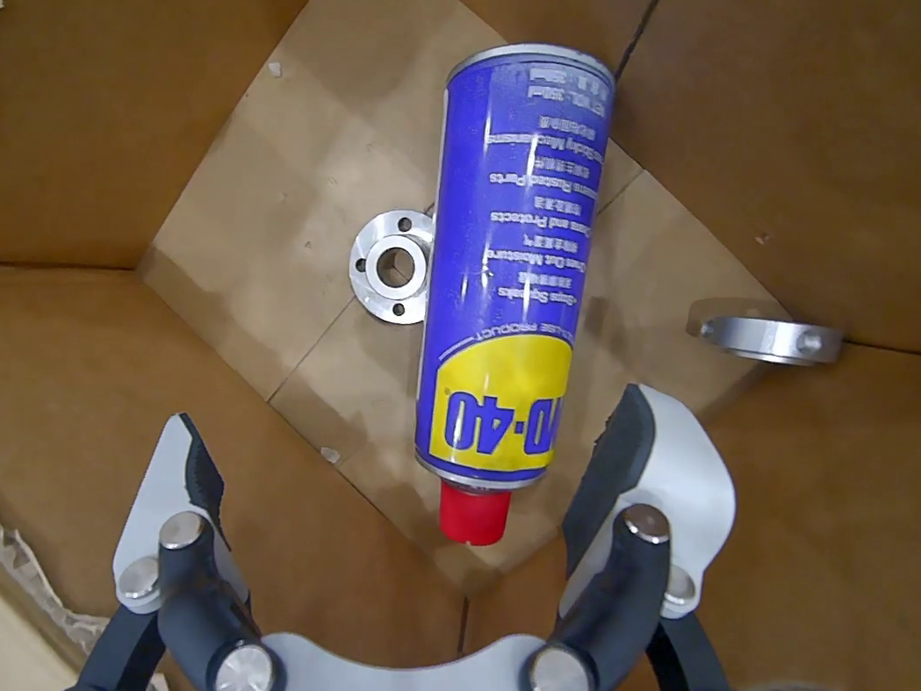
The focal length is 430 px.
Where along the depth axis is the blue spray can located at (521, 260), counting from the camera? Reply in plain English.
Approximately 15.4 cm.
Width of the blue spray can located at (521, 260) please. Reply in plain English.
Roughly 6.0 cm.
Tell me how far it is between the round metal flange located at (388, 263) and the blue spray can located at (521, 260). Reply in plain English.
8.8 cm or so.
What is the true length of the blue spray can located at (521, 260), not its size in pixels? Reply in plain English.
That's around 19.9 cm.
